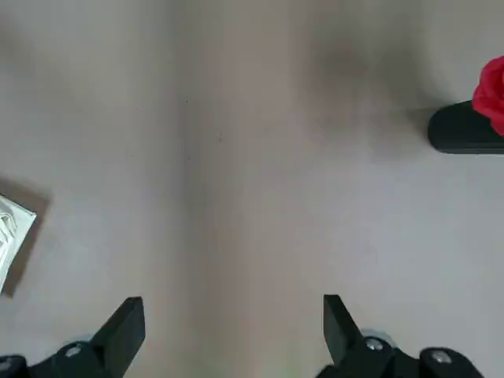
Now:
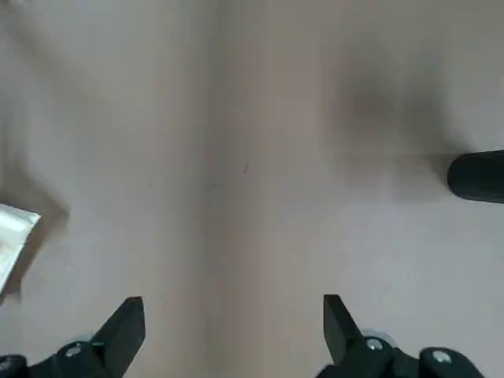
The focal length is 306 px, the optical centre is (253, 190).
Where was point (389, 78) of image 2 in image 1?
[360, 35]
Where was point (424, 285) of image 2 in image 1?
[413, 243]
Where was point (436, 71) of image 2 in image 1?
[409, 22]
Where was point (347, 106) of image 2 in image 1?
[319, 70]
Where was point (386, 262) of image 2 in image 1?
[373, 224]
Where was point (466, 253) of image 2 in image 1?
[454, 207]
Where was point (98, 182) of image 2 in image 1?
[81, 173]
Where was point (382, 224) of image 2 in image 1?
[366, 186]
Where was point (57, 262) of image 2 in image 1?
[52, 255]
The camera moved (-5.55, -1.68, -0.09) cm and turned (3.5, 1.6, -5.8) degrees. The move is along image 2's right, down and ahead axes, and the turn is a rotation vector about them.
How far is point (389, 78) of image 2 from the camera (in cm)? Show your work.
Same point in image 1: (360, 35)
Lens distortion: small
Corrected for the turn = (360, 35) rotated by (-3.5, -1.6, 5.8) degrees = (361, 70)
Shift in x = 361 - 389 = -28 px
Pixels from centre = 361 - 253 = 108 px
Depth = (focal length * move right - pixels from centre * move ahead) / shift = (306 * (-5.55) - 108 * (-0.09)) / (-28) = (-1698.3 - (-9.72)) / (-28) = -1688.58 / (-28) = 60.3 cm
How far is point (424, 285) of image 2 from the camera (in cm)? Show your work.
Same point in image 1: (413, 243)
Lens distortion: small
Corrected for the turn = (413, 243) rotated by (-3.5, -1.6, 5.8) degrees = (397, 277)
Shift in x = 397 - 424 = -27 px
Pixels from centre = 397 - 253 = 144 px
Depth = (focal length * move right - pixels from centre * move ahead) / shift = (306 * (-5.55) - 144 * (-0.09)) / (-27) = (-1698.3 - (-12.96)) / (-27) = -1685.34 / (-27) = 62.4 cm
